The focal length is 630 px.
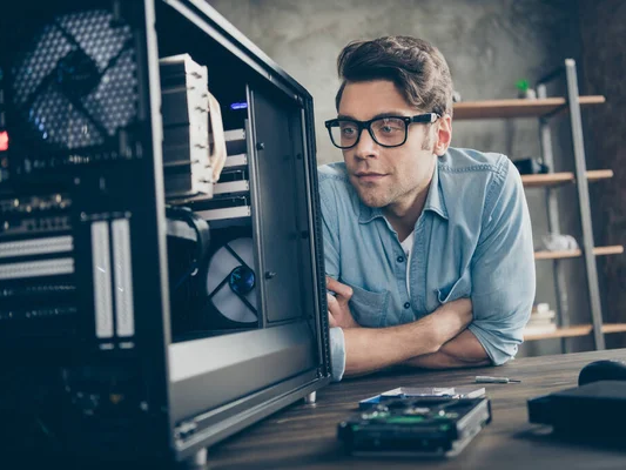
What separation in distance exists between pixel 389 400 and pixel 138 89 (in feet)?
1.38

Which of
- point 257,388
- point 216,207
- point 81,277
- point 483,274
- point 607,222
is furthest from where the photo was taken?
point 607,222

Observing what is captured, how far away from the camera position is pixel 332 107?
12.6ft

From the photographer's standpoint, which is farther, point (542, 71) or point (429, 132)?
point (542, 71)

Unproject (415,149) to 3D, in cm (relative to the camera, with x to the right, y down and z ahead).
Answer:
(24, -20, 148)

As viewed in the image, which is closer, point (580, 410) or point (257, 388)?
point (580, 410)

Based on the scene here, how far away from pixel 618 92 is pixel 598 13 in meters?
0.51

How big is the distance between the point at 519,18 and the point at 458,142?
2.90ft

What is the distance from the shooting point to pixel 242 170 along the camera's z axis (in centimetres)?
77

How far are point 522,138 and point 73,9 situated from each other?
3.60m

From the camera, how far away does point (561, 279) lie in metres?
3.46

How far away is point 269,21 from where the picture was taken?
3863 mm

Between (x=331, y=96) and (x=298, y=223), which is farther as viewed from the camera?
(x=331, y=96)

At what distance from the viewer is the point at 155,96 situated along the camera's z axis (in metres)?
0.48

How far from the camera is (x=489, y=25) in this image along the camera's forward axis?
3.85m

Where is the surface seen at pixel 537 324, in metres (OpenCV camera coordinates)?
(1.13, 0.45, 3.16)

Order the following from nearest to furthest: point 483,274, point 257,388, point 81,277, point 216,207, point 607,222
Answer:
1. point 81,277
2. point 257,388
3. point 216,207
4. point 483,274
5. point 607,222

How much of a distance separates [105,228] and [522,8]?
3932 millimetres

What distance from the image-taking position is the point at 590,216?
349cm

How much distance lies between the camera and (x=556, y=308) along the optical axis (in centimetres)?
372

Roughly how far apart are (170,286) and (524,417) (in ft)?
1.44

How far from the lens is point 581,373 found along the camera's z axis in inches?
27.9

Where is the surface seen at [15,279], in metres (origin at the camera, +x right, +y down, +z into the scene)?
(-0.24, 0.03, 0.50)
